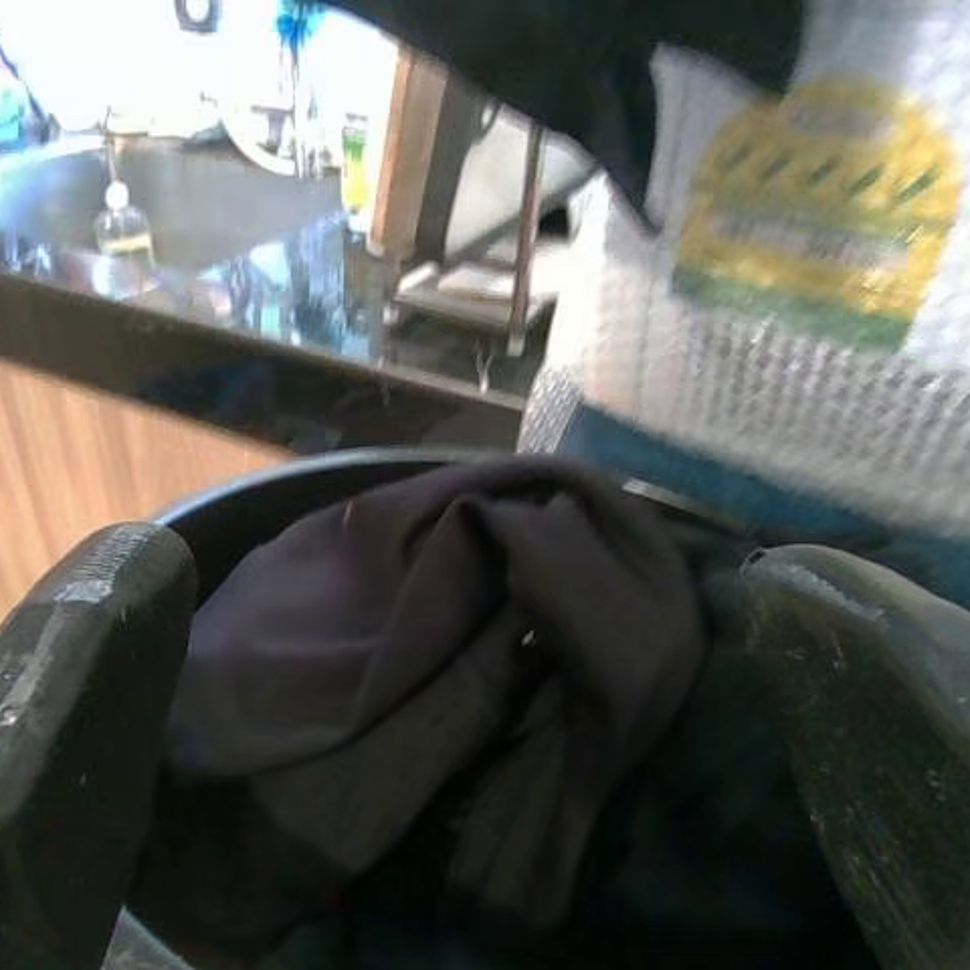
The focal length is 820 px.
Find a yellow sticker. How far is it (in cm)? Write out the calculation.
Position in the image: (827, 186)
Endpoints: (700, 168), (946, 235)
Size in the image = √((946 - 700)² + (235 - 168)²) = 255 px
True size ≈ 8.3 cm
Distance from the camera = focal length × true size / size in the image = 820 × 8.3 / 255 = 26.7 cm
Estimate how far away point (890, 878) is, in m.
0.07
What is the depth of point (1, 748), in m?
0.06
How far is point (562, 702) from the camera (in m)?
0.25
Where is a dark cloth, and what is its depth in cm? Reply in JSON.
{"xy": [473, 637], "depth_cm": 25.2}
